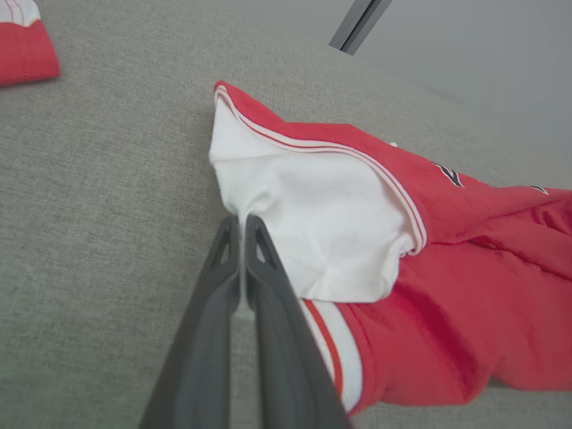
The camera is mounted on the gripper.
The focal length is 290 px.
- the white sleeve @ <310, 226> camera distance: 15 cm
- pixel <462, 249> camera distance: 22 cm
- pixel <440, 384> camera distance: 14 cm
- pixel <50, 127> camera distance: 14 cm
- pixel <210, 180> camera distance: 16 cm
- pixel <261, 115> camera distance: 18 cm
